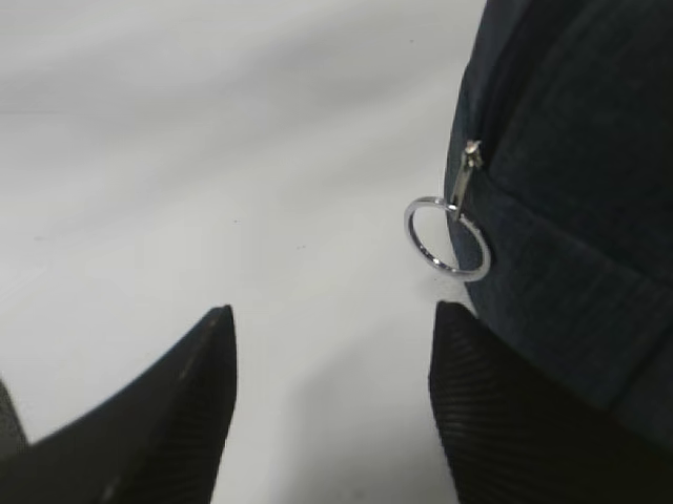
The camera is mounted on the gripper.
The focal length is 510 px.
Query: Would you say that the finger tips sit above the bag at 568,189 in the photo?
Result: No.
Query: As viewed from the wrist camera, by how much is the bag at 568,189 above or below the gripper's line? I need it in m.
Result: Up 0.036 metres.
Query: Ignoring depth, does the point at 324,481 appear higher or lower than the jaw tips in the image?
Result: Lower.
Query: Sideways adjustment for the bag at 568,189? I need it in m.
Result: Right 0.049 metres.
